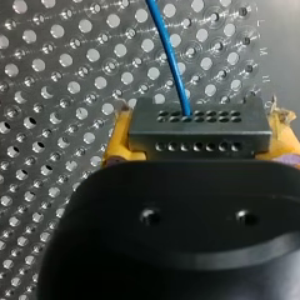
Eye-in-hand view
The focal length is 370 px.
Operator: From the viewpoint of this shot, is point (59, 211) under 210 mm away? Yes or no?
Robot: No
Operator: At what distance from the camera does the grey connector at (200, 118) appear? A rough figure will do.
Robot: That's 132 mm.
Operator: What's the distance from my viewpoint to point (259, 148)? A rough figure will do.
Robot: Close to 125 mm.
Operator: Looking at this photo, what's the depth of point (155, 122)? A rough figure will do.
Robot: It's roughly 133 mm from the lens.
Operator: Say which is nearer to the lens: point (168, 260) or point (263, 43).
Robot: It looks like point (168, 260) is nearer.
